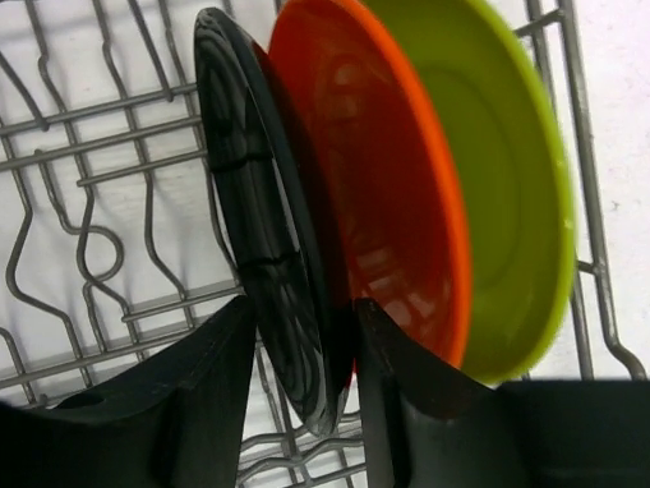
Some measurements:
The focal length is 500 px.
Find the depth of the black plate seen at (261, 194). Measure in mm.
Depth: 155 mm.
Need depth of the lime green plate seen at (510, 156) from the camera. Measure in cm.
The depth is 13.4 cm.
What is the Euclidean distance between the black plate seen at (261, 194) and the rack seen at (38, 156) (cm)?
13.8 cm or so.
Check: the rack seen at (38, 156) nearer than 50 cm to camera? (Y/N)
Y
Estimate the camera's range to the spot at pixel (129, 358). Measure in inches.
It's 9.9 in away.
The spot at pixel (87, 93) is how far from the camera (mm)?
Somewhere near 231 mm.
